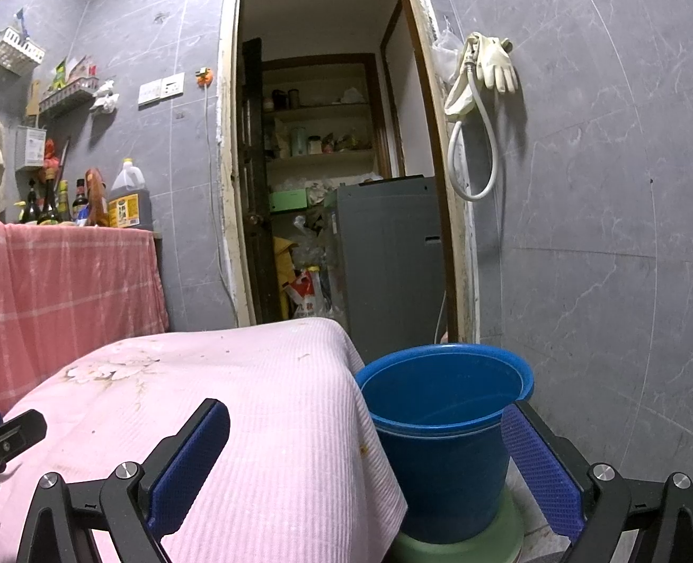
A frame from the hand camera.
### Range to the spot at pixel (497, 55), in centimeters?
The spot at pixel (497, 55) sits about 66.7 cm away.

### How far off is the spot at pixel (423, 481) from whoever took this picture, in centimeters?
It's roughly 34.7 cm from the lens.

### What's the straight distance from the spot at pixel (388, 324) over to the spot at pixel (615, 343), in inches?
I'd say 37.5 in.

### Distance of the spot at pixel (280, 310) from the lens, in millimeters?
Its depth is about 1809 mm.

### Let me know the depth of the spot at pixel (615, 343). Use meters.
Roughly 0.510 m.

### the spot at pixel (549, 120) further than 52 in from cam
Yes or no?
No

